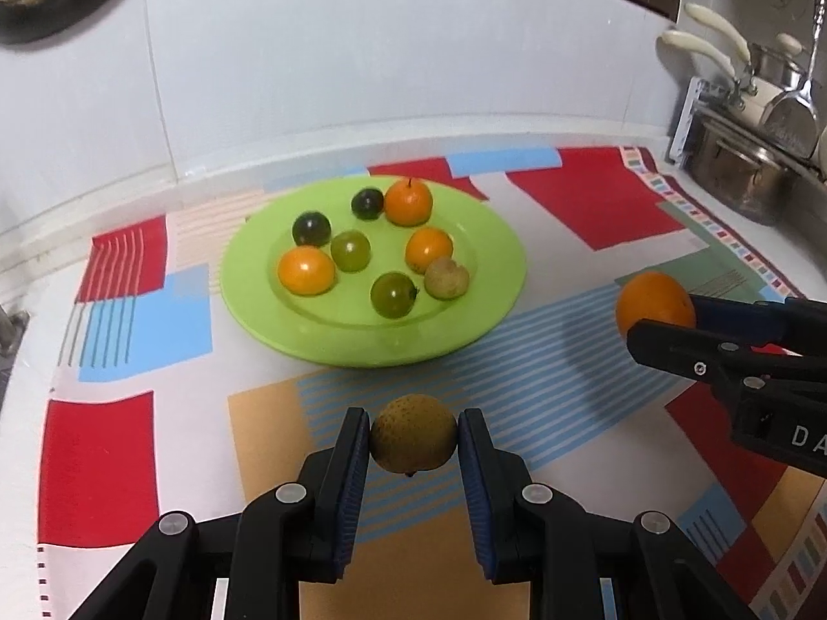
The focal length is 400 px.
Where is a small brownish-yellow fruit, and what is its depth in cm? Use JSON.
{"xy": [414, 441], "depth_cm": 11.1}
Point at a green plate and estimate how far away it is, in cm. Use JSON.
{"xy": [482, 306], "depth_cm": 24.4}
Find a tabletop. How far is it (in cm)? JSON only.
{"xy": [115, 332], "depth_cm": 23.1}
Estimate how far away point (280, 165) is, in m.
0.344
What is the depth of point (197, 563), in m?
0.060
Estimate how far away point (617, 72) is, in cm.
41.4
